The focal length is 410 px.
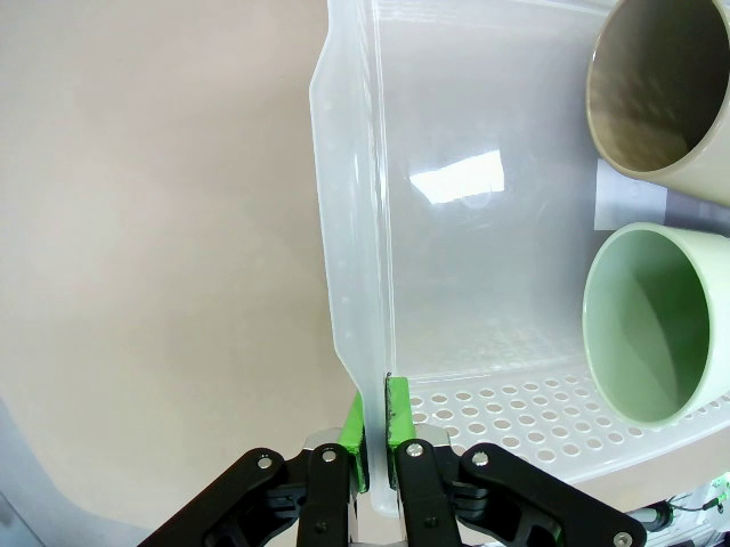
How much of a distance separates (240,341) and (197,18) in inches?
7.41

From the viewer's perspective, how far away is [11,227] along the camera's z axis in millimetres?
229

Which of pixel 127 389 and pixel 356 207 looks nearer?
pixel 356 207

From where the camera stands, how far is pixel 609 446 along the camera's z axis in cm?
15.1

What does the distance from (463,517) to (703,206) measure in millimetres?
227

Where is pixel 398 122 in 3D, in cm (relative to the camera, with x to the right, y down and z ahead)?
(1.5, -7.0, 17.6)

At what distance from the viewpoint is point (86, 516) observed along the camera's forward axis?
0.363 m

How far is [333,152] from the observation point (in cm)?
9.8

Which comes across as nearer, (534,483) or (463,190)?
(534,483)

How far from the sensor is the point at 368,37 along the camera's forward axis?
16.6cm

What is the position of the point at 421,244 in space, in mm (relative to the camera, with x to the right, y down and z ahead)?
(27, -17, 194)

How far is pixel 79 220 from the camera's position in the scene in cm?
22.2

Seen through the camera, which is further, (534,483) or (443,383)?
(443,383)

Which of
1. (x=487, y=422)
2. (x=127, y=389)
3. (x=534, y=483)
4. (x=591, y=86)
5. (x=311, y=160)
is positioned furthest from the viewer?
(x=127, y=389)

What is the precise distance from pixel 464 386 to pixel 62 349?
0.298m

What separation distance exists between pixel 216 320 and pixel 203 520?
0.173 metres

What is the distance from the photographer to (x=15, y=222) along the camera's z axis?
0.745 ft

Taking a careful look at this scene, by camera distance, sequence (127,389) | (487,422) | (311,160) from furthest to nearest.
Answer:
(127,389) > (311,160) > (487,422)

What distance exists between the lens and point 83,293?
0.793 ft

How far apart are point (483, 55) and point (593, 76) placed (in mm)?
51

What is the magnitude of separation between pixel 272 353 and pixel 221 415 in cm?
7.0

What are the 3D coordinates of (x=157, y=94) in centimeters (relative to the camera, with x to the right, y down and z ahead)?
(-11.3, -10.2, 19.1)

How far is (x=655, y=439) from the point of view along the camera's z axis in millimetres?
149
